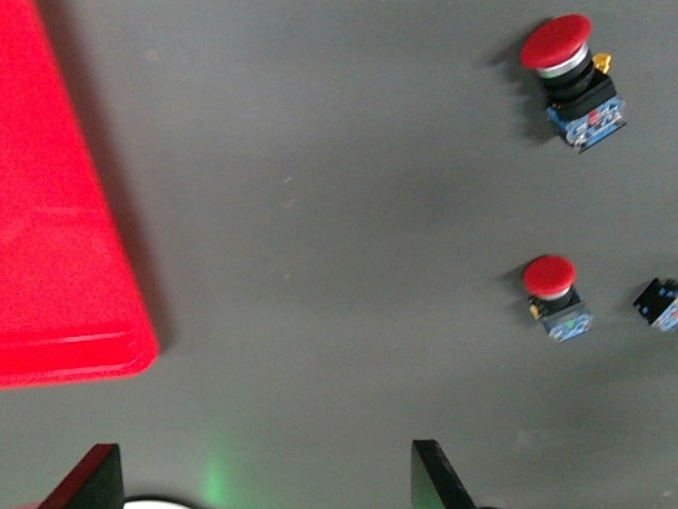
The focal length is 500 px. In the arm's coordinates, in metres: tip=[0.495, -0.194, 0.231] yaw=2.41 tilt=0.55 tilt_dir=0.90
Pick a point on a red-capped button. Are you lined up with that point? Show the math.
Red-capped button: pixel (557, 40)
Spot straight below the gripper: (270, 173)
Gap right in the picture ~ 0.171 m
Gap up in the picture ~ 0.086 m
Picture right, in the arm's axes = (cos(yaw), sin(yaw)) = (cos(2.41), sin(2.41)) = (-0.744, 0.668)
Picture up, in the arm's axes = (-sin(yaw), cos(yaw)) = (-0.668, -0.744)
Move = gap right * picture right + gap up * picture up = 0.171 * (-0.744, 0.668) + 0.086 * (-0.668, -0.744) = (-0.185, 0.050) m
New position = tip + move = (0.495, -0.194) + (-0.185, 0.050) = (0.310, -0.144) m
Distance to move = sqrt((-0.185)**2 + 0.050**2) = 0.192 m
Lined up (within 0.02 m)? 0.192 >= 0.02, so no
